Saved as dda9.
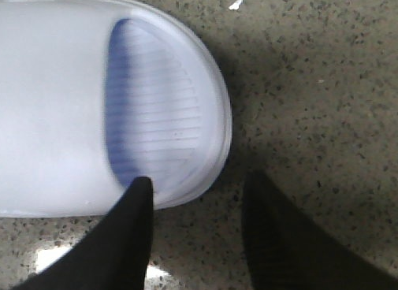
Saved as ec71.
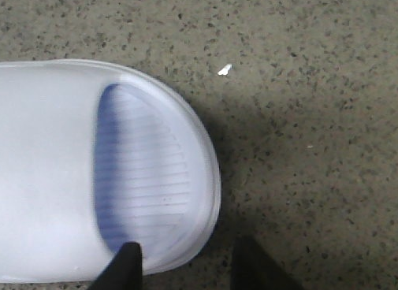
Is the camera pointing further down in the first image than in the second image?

yes

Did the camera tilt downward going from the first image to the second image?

no

